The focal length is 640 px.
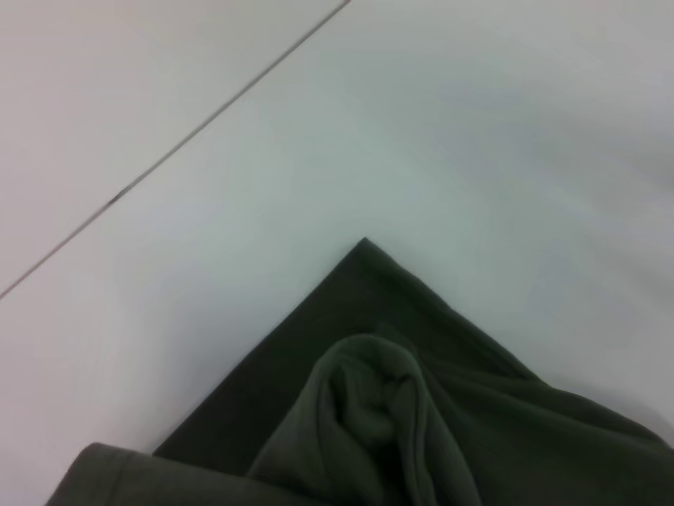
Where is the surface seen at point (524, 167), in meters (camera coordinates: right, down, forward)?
(0.122, -0.057, 0.404)

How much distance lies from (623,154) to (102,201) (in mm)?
325

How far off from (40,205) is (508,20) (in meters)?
0.333

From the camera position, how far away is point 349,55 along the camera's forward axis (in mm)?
439

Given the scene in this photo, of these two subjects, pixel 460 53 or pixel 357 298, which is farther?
pixel 460 53

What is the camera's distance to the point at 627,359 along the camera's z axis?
35.5cm

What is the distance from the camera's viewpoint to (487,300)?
368 millimetres

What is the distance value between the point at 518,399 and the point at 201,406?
16.6cm

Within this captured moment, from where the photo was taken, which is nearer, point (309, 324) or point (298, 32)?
point (309, 324)

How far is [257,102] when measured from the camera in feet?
1.387

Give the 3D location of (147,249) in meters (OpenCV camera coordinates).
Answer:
(-0.107, -0.005, 0.378)

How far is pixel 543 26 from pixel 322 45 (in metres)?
0.155

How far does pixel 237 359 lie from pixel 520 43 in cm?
28.8

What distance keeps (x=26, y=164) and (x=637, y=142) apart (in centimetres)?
38.4

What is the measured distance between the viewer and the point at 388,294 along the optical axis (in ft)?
1.190

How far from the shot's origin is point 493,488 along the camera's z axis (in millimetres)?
318

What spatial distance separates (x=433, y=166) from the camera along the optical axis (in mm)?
404

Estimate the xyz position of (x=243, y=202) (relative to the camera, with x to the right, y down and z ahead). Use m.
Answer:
(-0.052, -0.033, 0.392)

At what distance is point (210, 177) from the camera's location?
1.309 feet

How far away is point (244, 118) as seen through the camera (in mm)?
418
